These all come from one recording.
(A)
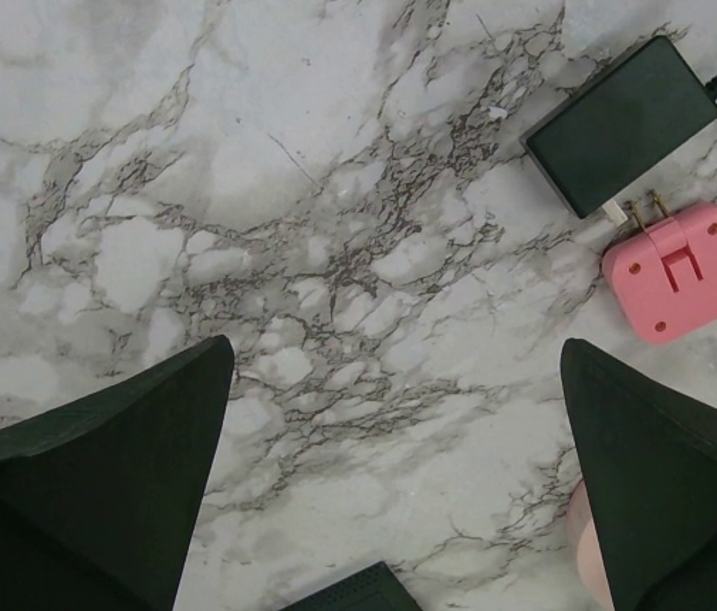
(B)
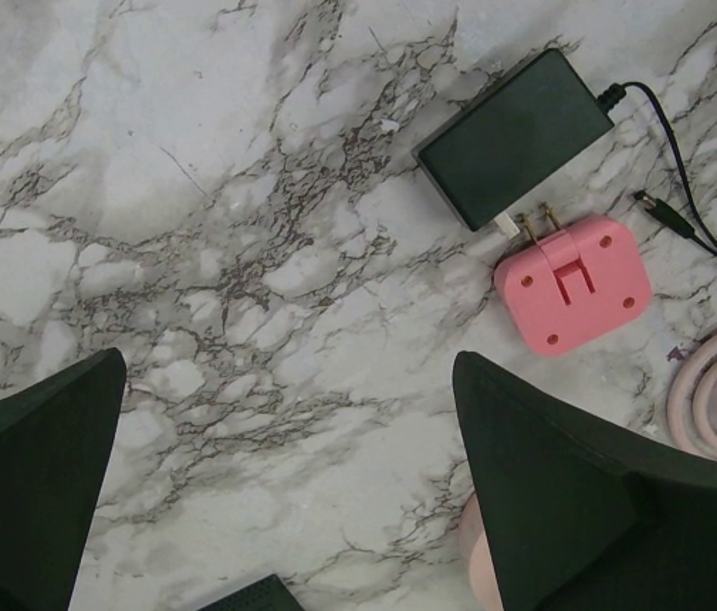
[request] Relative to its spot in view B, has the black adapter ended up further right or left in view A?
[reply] Right.
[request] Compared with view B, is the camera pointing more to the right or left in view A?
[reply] Left.
